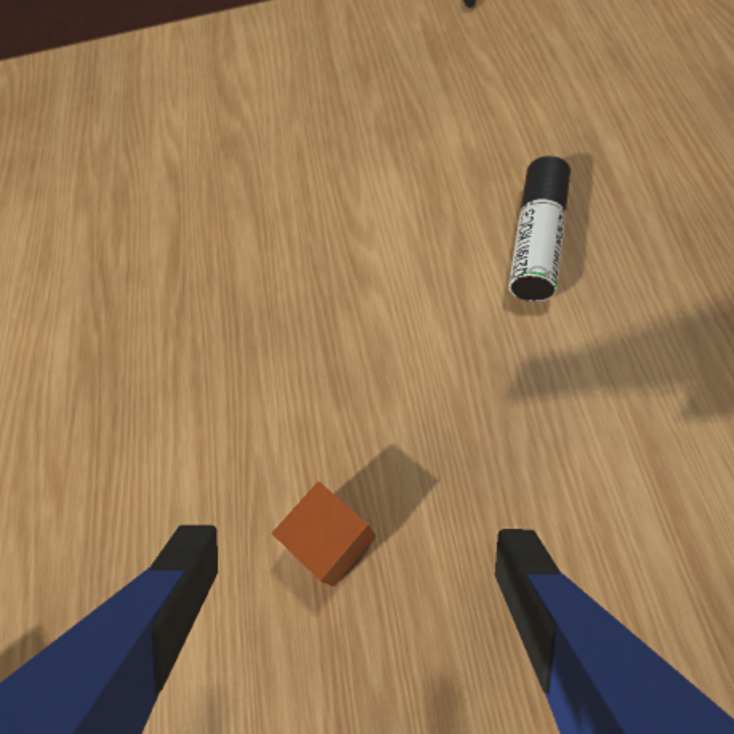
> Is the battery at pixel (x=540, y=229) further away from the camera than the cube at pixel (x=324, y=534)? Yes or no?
Yes.
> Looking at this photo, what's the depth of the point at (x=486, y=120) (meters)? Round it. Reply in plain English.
From where the picture was taken, the point at (x=486, y=120) is about 0.31 m away.
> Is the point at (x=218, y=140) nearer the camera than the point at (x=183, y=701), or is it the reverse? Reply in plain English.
Depth-wise, of the point at (x=218, y=140) and the point at (x=183, y=701), the nearer is the point at (x=183, y=701).
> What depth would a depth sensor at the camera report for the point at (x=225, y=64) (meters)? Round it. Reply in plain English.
The range from the camera to the point at (x=225, y=64) is 0.36 m.
